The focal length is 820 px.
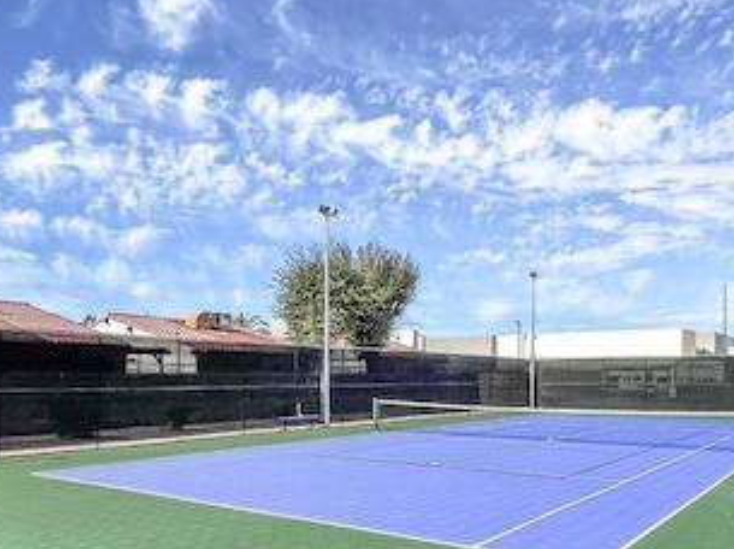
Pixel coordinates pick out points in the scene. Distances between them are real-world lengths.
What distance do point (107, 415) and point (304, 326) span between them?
60.5ft

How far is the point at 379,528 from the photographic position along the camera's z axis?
843 centimetres

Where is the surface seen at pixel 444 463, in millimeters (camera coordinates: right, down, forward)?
(1390, 3322, 14218)

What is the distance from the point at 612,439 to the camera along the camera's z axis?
1949cm

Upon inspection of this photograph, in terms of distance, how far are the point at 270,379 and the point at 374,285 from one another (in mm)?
14462

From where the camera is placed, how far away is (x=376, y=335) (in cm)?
3726

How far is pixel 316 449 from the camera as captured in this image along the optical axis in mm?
16886

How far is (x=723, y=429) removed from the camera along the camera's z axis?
22553 mm

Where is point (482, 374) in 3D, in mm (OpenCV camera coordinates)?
(4520, 3853, 31057)

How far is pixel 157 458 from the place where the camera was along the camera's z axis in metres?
15.4

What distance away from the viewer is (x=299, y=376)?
23.4 meters

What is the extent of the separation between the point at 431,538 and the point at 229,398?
1402 centimetres

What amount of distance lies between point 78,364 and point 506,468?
11.6m

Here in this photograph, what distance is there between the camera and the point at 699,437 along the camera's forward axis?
790 inches

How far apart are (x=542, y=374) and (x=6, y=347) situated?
22470mm

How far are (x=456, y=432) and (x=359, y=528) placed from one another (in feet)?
43.0

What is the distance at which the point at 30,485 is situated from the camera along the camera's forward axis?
38.9 feet

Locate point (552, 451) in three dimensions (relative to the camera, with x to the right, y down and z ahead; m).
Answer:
(3.79, 3.59, 16.24)
